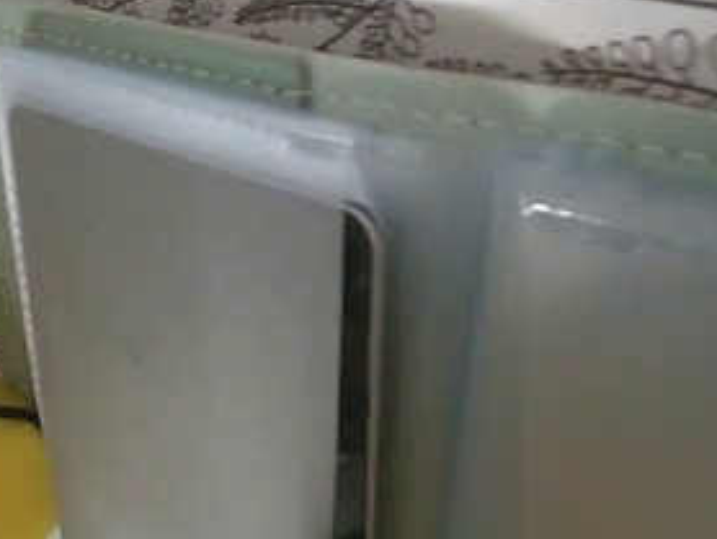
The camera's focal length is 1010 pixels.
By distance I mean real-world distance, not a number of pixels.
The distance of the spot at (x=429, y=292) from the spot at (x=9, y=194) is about 66 millimetres.
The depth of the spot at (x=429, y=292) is 83 millimetres.
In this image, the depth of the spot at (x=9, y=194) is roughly 125 millimetres.
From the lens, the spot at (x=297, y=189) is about 88 millimetres away.
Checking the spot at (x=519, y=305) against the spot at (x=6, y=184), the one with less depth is the spot at (x=519, y=305).
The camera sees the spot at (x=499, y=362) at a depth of 80 millimetres.
